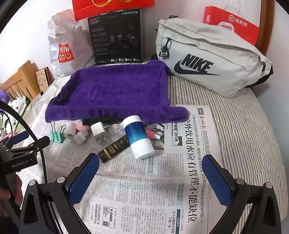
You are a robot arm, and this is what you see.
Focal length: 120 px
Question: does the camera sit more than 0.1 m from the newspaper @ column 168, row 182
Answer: yes

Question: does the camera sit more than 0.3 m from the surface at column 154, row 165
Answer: no

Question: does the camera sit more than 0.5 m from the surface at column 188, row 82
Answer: no

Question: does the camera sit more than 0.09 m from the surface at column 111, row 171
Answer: yes

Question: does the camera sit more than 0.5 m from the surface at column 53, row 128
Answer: no

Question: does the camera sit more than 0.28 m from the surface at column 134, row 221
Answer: no

